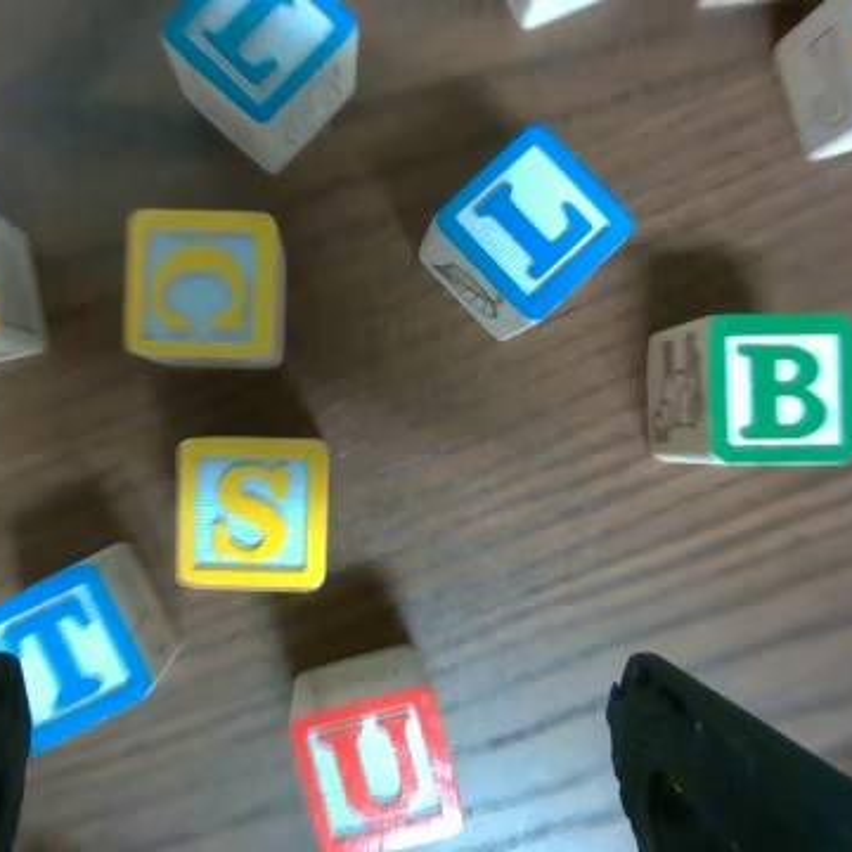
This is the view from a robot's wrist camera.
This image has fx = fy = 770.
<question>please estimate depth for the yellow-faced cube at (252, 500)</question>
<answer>15.5 cm.</answer>
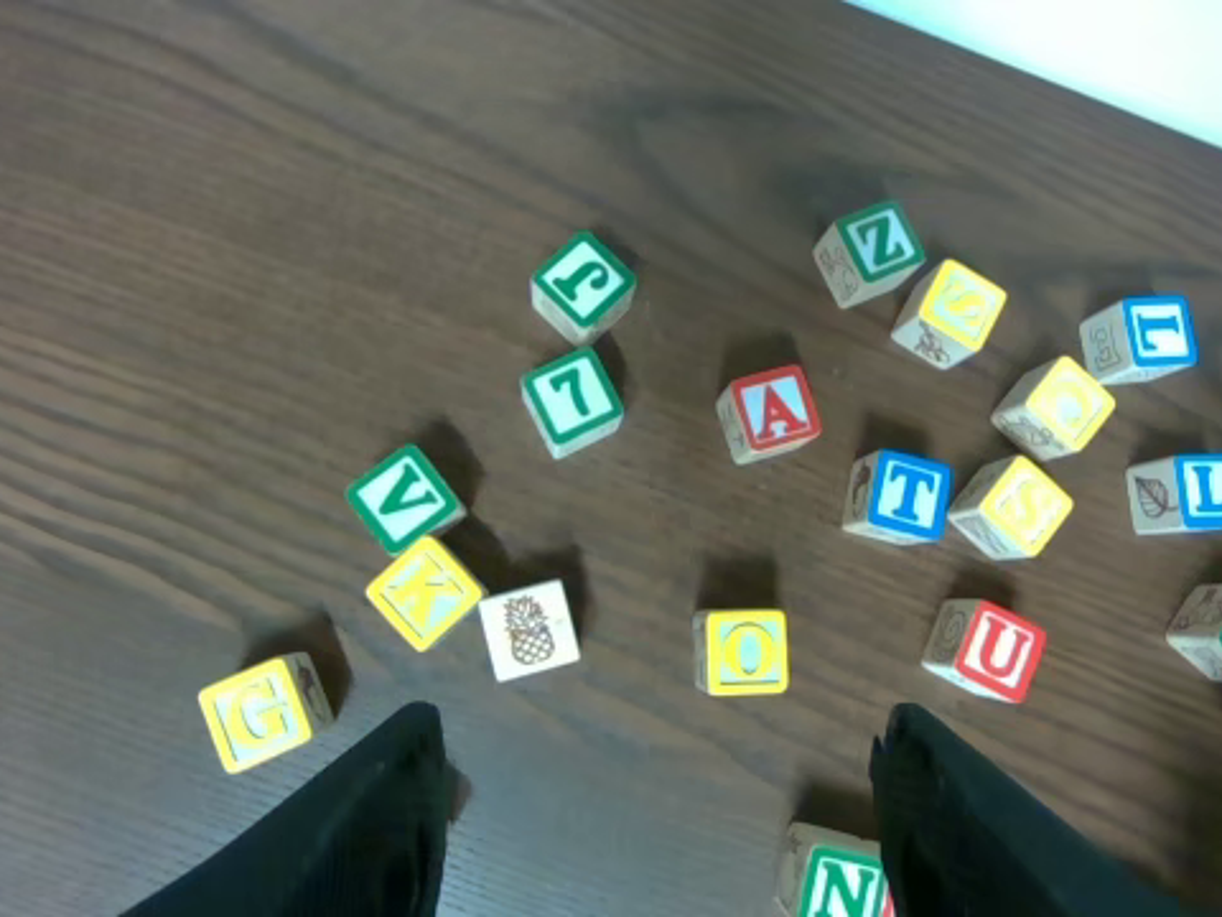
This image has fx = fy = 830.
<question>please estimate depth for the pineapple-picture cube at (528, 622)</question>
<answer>29.4 cm.</answer>
